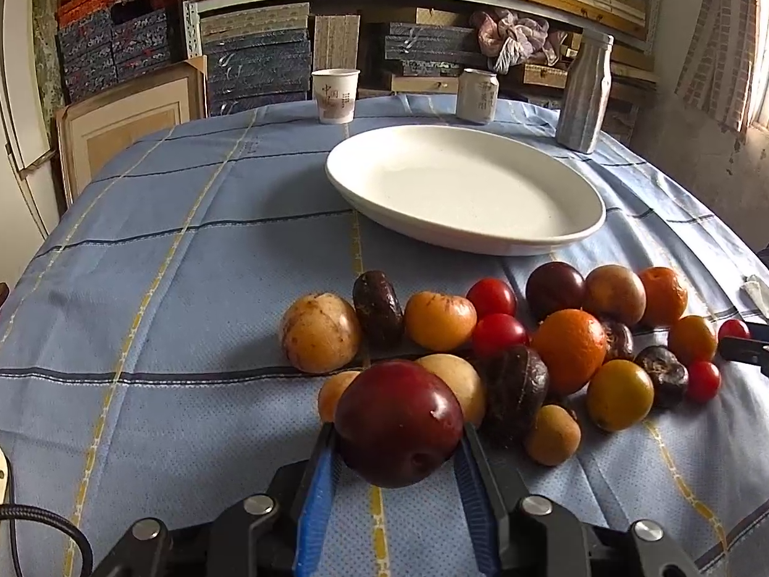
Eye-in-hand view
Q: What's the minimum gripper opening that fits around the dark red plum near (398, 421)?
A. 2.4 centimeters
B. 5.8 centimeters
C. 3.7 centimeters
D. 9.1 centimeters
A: C
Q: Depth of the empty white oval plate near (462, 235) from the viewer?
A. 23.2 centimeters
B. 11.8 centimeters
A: A
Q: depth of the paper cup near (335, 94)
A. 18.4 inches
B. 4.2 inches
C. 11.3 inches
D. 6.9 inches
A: A
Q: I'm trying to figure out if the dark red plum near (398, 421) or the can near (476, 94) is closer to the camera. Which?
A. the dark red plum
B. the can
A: A
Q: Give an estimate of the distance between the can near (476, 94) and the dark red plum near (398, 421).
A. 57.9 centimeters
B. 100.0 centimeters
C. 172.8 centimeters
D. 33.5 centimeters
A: A
